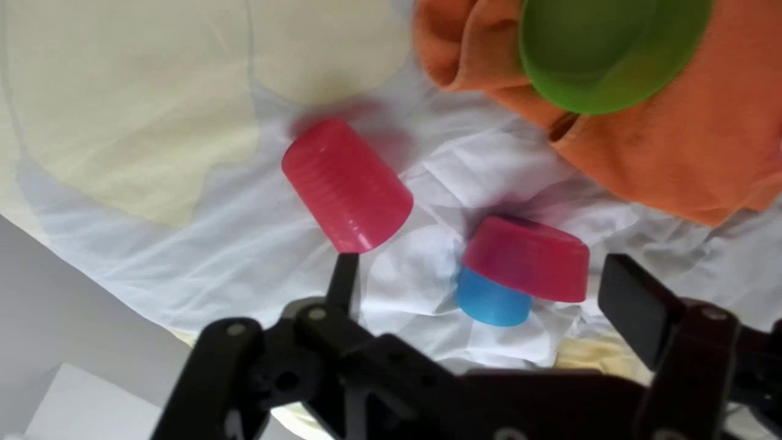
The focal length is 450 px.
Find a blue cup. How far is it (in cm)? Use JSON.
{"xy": [492, 299], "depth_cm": 40.3}
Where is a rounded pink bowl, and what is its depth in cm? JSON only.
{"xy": [531, 260], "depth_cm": 37.5}
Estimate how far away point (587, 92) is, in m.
0.316
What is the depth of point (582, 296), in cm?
38.3
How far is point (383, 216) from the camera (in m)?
0.316
